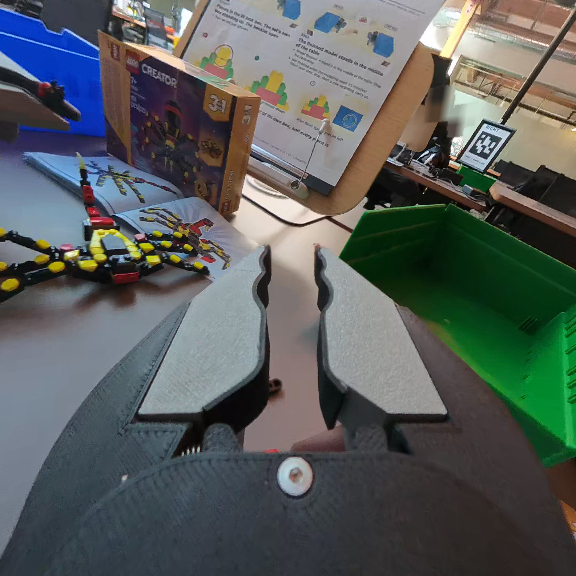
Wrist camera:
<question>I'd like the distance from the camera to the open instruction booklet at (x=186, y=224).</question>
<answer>The open instruction booklet at (x=186, y=224) sits about 323 millimetres away.</answer>
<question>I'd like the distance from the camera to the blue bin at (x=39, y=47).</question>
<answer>The blue bin at (x=39, y=47) sits about 330 millimetres away.</answer>
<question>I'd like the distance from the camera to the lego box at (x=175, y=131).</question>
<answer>The lego box at (x=175, y=131) sits about 332 millimetres away.</answer>
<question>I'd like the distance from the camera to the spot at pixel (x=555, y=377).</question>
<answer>The spot at pixel (x=555, y=377) sits about 260 millimetres away.</answer>
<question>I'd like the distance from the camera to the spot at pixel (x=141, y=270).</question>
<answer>The spot at pixel (x=141, y=270) sits about 236 millimetres away.</answer>
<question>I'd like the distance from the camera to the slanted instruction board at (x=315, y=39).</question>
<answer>The slanted instruction board at (x=315, y=39) sits about 358 millimetres away.</answer>
